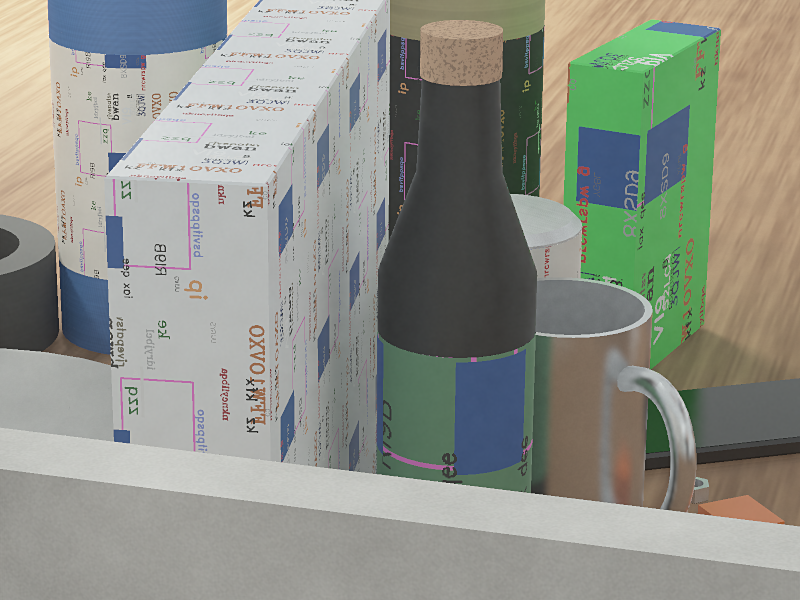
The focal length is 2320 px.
> Depth reading at the bottle near (457, 285)?
Depth: 33.2 inches.
> Depth reading at the box near (646, 168)?
Depth: 43.2 inches.
> Depth reading at pixel (23, 341)?
Depth: 45.5 inches.
